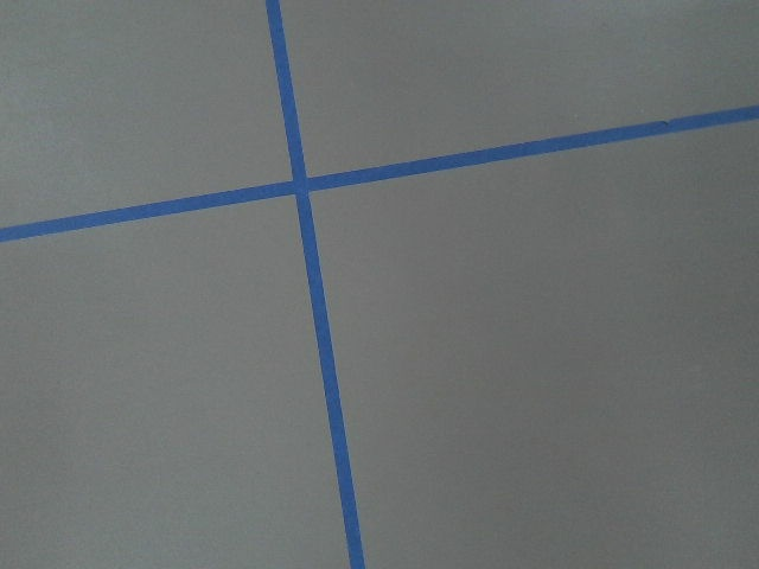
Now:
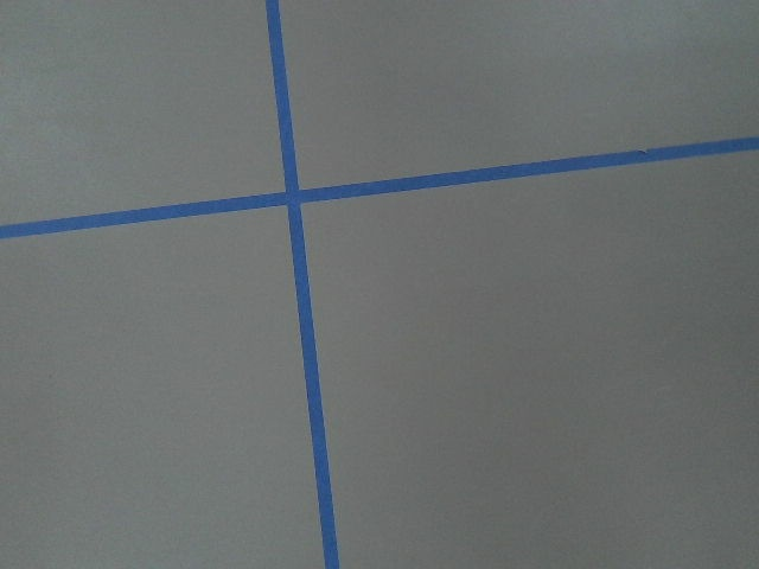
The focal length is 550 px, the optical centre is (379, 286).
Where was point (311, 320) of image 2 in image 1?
[325, 313]
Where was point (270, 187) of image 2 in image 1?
[277, 177]
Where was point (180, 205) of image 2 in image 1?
[184, 199]
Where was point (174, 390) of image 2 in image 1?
[187, 391]
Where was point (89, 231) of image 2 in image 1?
[90, 230]
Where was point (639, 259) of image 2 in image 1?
[666, 235]
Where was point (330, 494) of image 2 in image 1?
[353, 493]
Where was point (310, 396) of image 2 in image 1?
[327, 392]
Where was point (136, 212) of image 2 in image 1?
[138, 209]
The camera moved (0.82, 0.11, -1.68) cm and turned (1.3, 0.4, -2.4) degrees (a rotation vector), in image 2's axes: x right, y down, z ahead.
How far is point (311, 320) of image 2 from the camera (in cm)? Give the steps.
Match in image 1: (325, 313)
Lens distortion: small
Corrected for the turn = (325, 313) rotated by (-1.3, -0.4, 2.4) degrees = (320, 323)
Parallax in x = 320 - 311 = 9 px, too small to triangulate
Depth ≈ 40.7 cm
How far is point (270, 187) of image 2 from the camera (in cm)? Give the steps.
Match in image 1: (277, 177)
Lens distortion: small
Corrected for the turn = (277, 177) rotated by (-1.3, -0.4, 2.4) degrees = (278, 186)
Parallax in x = 278 - 270 = 8 px, too small to triangulate
Depth ≈ 41.5 cm
